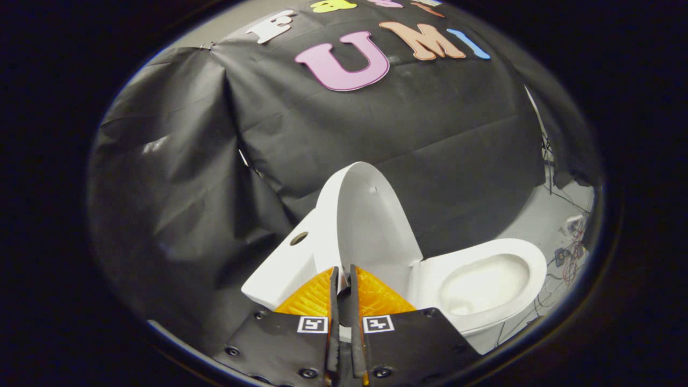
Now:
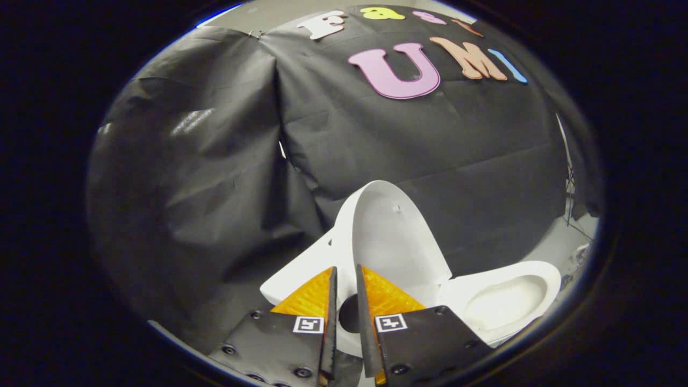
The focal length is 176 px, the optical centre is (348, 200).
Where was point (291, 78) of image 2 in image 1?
[242, 86]
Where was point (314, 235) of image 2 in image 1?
[284, 233]
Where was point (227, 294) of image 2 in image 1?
[222, 301]
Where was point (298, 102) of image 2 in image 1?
[251, 109]
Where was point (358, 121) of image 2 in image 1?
[309, 118]
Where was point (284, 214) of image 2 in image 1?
[255, 220]
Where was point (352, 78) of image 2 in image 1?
[301, 77]
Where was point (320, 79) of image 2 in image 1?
[270, 83]
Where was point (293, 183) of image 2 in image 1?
[258, 188]
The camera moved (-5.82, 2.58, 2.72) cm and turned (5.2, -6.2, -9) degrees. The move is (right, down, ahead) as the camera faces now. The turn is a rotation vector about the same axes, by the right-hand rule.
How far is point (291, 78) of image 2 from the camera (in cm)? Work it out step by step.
Same point in image 1: (242, 86)
Lens distortion: too large to triangulate
Depth by eye ≈ 50.7 cm
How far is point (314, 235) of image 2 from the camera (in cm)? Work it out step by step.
Same point in image 1: (284, 233)
Lens distortion: too large to triangulate
Depth by eye ≈ 50.8 cm
